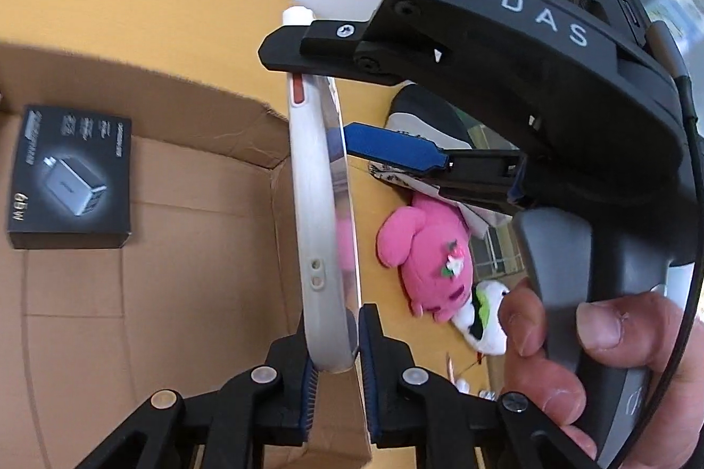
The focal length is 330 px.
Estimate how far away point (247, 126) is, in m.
0.302
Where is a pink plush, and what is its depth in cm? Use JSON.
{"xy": [424, 237], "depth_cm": 50.2}
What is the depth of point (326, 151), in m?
0.097
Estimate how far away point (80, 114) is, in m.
0.183
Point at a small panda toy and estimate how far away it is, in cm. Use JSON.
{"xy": [478, 323], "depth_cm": 57.5}
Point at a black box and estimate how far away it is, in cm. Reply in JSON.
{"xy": [70, 189], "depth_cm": 16.8}
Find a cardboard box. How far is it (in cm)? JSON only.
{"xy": [85, 311], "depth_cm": 18.5}
